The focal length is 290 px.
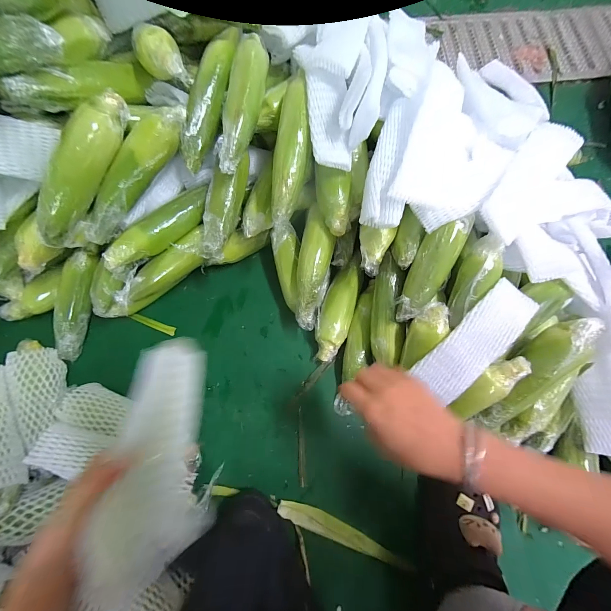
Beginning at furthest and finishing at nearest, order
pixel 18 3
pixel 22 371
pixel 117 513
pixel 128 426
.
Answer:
pixel 22 371, pixel 18 3, pixel 128 426, pixel 117 513

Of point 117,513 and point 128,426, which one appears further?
point 128,426

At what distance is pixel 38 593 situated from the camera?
9.25 inches

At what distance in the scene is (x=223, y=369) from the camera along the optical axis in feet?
1.790

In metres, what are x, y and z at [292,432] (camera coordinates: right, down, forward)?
(-0.024, 0.226, 0.512)

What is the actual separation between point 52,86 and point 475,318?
64.5cm

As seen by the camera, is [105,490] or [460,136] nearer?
[105,490]

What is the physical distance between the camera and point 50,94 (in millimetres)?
378

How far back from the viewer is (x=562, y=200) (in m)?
0.461

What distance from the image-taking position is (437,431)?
0.884 ft

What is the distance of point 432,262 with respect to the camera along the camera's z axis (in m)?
0.424

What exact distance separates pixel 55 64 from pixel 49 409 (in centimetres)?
49.1

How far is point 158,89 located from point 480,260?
1.864ft

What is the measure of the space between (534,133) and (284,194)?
407 millimetres

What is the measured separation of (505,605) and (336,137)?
64.1 cm

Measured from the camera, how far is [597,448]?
0.430 m

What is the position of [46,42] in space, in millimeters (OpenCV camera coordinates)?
(-308, -313, 342)

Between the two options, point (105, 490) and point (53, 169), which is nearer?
point (105, 490)

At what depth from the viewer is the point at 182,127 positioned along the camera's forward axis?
440 mm

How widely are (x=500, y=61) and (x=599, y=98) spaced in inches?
10.46

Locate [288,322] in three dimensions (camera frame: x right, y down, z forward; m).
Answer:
(-0.033, 0.033, 0.569)

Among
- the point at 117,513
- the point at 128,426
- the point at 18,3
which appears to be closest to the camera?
the point at 117,513

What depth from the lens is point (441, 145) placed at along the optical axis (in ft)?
1.376
